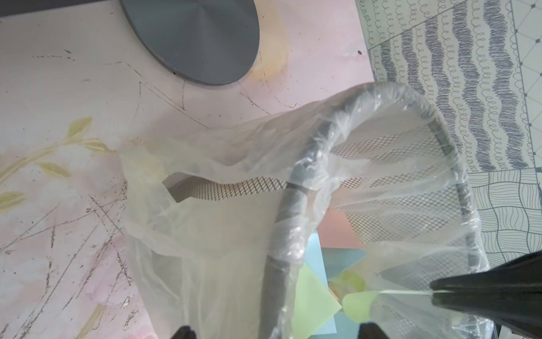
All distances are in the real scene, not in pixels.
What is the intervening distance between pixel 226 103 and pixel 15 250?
27.4cm

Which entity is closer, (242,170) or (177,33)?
(242,170)

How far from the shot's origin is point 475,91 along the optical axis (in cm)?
61.0

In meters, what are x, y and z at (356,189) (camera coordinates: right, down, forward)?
(0.087, 0.020, 0.274)

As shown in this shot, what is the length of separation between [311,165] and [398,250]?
0.21 m

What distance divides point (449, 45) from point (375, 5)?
0.21 m

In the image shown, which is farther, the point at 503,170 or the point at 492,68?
the point at 503,170

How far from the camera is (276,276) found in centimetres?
9.2

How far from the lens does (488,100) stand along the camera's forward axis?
596 millimetres

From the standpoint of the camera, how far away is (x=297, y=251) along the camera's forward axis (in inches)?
3.75

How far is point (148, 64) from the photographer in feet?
1.11

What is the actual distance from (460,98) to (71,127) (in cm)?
74.4

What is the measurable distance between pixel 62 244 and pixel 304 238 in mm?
275

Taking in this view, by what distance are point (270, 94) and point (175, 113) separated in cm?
16.4

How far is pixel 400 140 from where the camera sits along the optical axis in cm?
20.8

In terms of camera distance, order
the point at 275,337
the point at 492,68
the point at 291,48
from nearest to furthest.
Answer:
the point at 275,337 < the point at 291,48 < the point at 492,68

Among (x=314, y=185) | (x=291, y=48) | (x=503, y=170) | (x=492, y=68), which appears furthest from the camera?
(x=503, y=170)

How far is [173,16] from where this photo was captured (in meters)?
0.35

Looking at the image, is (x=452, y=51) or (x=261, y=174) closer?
(x=261, y=174)

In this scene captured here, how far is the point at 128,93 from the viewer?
0.32 m

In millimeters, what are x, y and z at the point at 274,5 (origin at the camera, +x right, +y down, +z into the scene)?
(7, -255, 473)

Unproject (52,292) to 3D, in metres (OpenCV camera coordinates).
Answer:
(-0.206, 0.109, 0.256)

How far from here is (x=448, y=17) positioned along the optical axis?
0.61 meters
